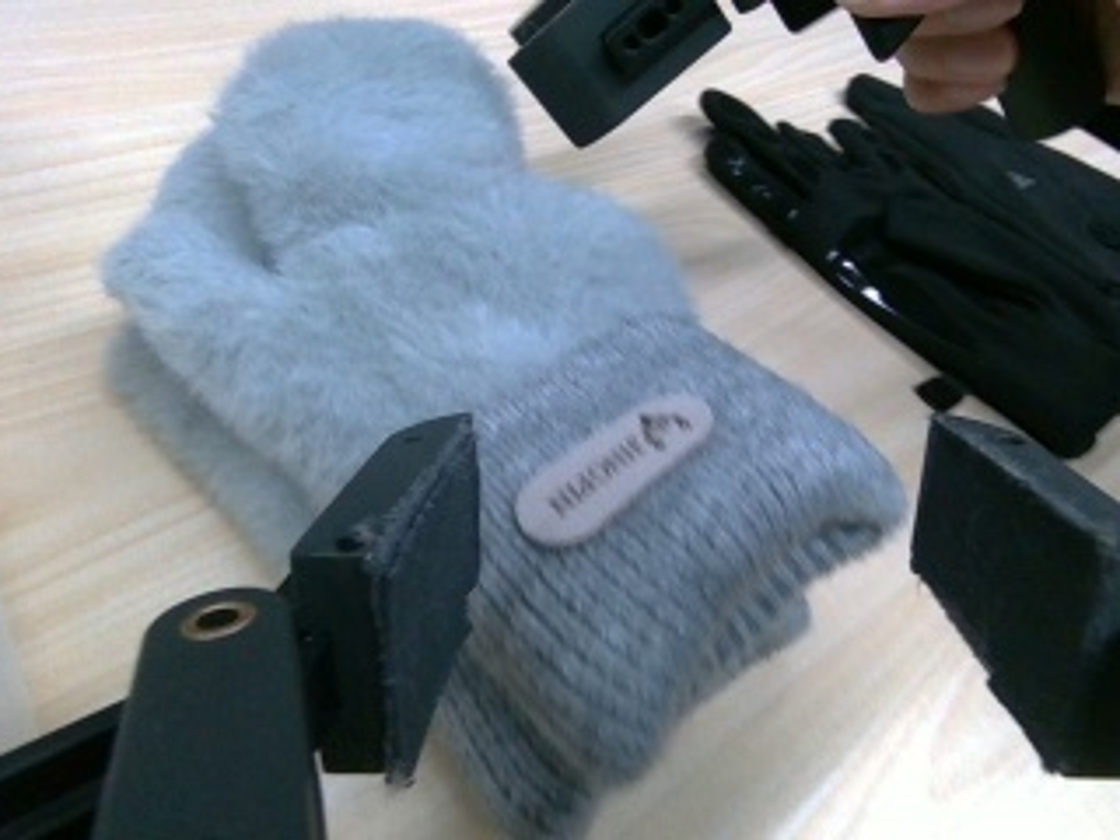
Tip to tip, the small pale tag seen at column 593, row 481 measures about 41 mm.
